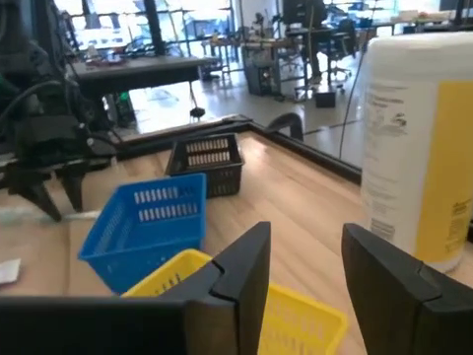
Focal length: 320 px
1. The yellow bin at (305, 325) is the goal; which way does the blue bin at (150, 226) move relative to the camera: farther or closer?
Closer.
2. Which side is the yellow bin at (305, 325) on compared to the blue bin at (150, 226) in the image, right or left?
Right.
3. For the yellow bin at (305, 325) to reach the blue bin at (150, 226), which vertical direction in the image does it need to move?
Up.
